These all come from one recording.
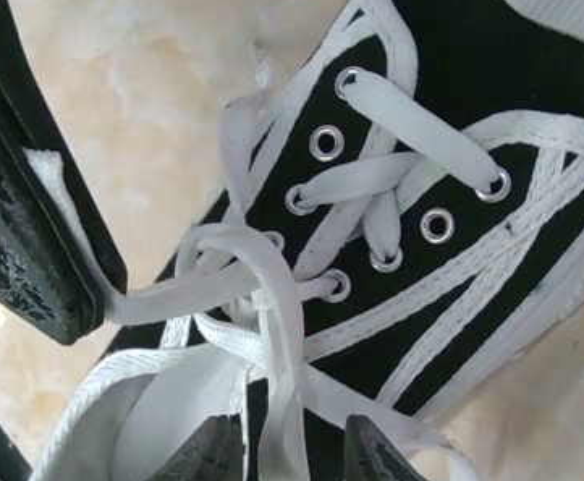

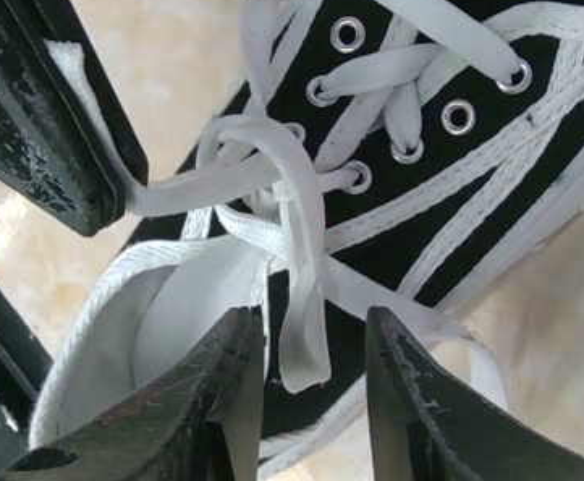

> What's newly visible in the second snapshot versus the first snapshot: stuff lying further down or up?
down
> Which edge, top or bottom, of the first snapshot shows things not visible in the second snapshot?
top
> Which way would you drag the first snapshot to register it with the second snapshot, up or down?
up
